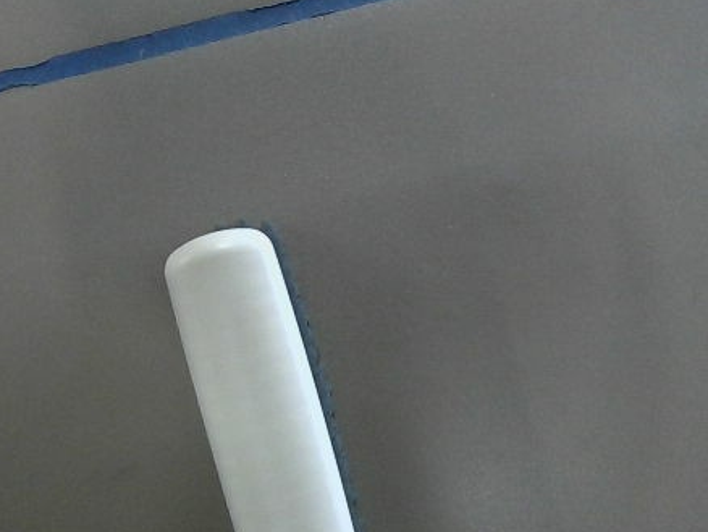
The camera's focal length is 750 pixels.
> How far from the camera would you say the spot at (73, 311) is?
Depth: 12.2 in.
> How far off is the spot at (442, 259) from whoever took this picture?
I'd say 12.1 in.
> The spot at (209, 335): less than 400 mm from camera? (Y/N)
Y
